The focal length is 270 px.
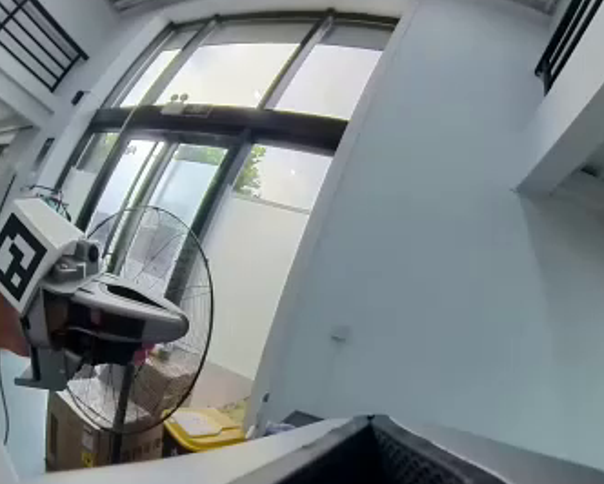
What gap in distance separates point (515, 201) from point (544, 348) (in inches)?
34.94

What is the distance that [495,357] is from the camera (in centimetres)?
108.3

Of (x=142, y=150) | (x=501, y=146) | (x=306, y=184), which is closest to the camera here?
(x=501, y=146)

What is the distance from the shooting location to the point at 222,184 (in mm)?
2264

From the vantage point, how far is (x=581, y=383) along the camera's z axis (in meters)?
0.87

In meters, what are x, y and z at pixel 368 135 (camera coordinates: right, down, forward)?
(0.399, -0.695, 1.708)

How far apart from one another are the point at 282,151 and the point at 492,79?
68.37 inches

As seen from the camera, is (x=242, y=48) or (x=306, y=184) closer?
(x=306, y=184)

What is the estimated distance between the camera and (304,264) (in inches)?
60.15

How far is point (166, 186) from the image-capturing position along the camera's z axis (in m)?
2.49

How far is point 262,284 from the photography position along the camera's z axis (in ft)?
6.30

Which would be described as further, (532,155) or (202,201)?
(202,201)

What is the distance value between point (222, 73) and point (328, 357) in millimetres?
2888

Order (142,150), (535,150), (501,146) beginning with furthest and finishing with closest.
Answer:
(142,150) → (501,146) → (535,150)

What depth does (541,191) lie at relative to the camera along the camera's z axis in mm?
1225

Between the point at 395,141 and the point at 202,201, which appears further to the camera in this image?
the point at 202,201

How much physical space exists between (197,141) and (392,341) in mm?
2379

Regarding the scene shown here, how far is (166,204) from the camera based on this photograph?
7.914 ft

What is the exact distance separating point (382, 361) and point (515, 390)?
743 mm

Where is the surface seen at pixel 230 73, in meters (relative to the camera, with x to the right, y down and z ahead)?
(-0.787, -1.702, 2.716)

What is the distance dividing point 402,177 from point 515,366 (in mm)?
1256

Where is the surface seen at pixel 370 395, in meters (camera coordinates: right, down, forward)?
(0.314, 0.772, 1.215)

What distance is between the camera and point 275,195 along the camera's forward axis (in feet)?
7.04
